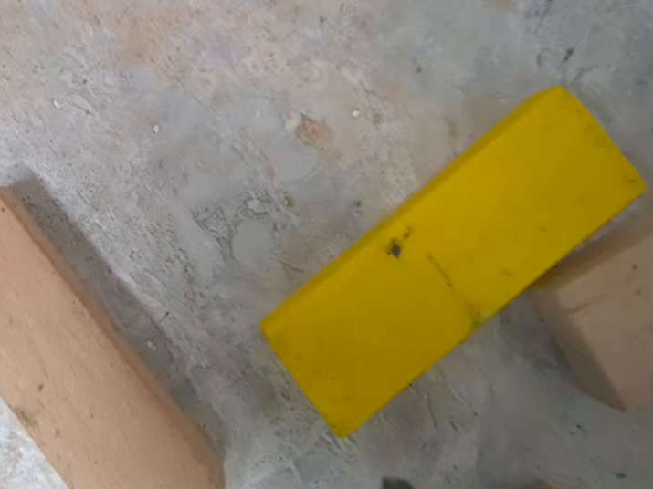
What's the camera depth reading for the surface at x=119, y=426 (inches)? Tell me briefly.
5.8 inches from the camera.

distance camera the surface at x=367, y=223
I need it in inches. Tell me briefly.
Looks like 6.8 inches.

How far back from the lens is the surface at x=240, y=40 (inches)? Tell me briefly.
Roughly 6.4 inches.

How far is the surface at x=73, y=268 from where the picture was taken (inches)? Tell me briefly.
Around 6.2 inches.

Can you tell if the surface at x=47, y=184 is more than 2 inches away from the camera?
yes

